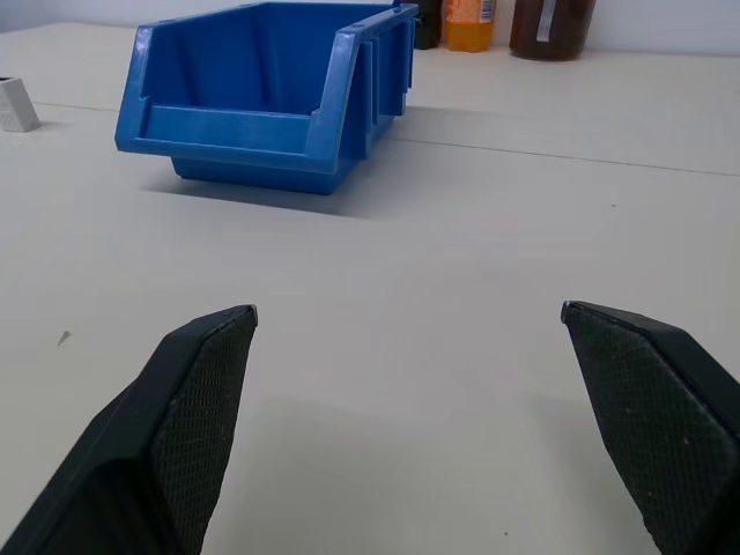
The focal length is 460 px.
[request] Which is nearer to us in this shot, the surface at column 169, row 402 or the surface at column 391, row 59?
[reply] surface at column 169, row 402
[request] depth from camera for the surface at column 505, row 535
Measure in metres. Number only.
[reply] 0.102
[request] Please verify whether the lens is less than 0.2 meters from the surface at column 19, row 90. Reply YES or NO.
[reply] NO
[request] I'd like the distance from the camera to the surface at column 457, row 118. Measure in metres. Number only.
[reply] 0.352
